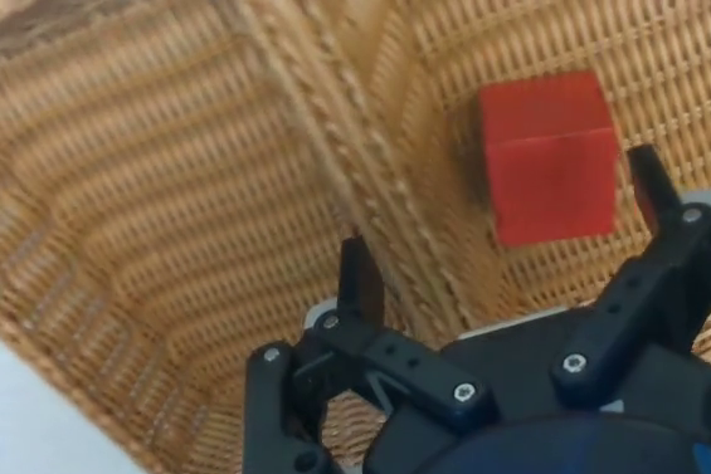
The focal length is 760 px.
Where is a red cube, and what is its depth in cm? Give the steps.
Location: (549, 132)
Edges: (542, 78), (563, 238)
Apparent size = √((563 - 542)² + (238 - 78)²) = 161 px
Physical size ≈ 6.8 cm
Depth = focal length · physical size / apparent size = 760 · 6.8 / 161 = 32.1 cm
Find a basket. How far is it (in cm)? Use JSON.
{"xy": [196, 147], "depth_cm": 35.3}
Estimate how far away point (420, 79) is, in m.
0.320
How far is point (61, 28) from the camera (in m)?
0.313
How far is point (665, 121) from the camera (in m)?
0.348
